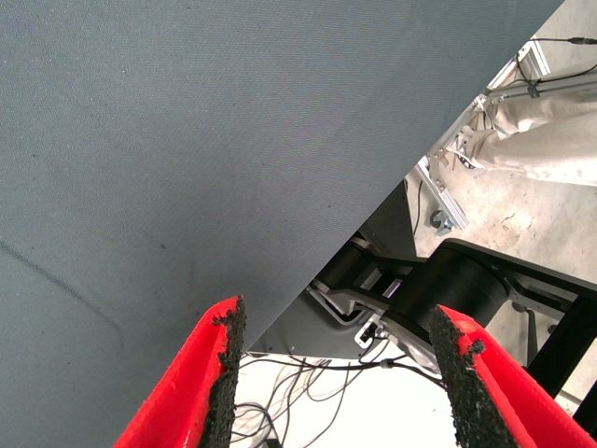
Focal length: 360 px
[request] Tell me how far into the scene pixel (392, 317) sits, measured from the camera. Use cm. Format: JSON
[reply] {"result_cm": 52.0}
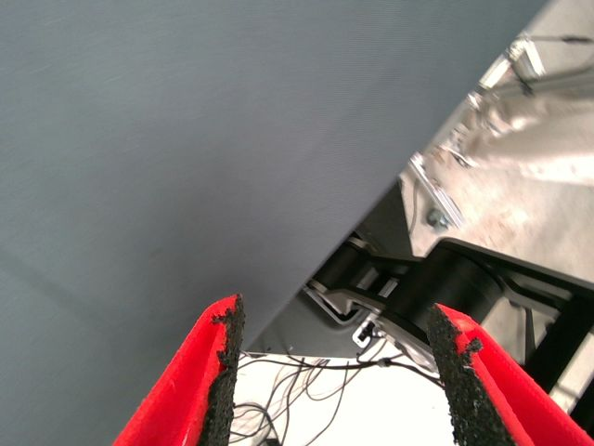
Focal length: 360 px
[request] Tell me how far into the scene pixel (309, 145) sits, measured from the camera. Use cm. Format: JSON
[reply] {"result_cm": 23.3}
